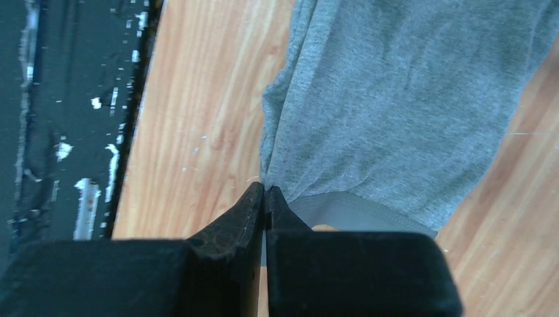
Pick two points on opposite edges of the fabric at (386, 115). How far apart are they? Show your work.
Actual span ≈ 17.1 cm
Edge pixels: (264, 115), (511, 115)
Span in the image = 511 − 264 = 247 px
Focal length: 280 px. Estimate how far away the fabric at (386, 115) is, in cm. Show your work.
Distance = focal length × actual span / span in the image = 280 × 17.1 / 247 = 19.4 cm
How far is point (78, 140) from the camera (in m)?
0.198
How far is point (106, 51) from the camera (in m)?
0.183
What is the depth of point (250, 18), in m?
0.181
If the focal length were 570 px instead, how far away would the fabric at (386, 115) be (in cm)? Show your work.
Distance = focal length × actual span / span in the image = 570 × 17.1 / 247 = 39.5 cm
